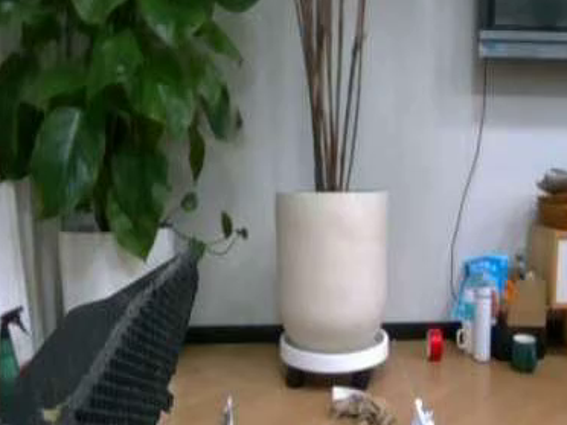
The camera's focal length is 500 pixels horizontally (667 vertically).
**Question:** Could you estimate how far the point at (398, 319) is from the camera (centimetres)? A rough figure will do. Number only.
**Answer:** 202

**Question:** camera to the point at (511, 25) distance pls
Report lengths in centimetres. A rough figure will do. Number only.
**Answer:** 183

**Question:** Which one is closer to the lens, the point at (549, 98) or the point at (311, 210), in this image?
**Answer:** point at (311, 210)

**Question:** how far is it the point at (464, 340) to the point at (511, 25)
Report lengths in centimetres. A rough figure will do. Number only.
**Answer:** 94

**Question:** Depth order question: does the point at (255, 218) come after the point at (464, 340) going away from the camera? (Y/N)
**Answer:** Y.

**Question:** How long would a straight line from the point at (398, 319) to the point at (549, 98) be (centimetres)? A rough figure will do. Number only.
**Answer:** 94

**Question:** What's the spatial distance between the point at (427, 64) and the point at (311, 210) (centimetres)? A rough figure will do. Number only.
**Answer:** 80

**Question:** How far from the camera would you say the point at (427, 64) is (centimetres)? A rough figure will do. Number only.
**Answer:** 198

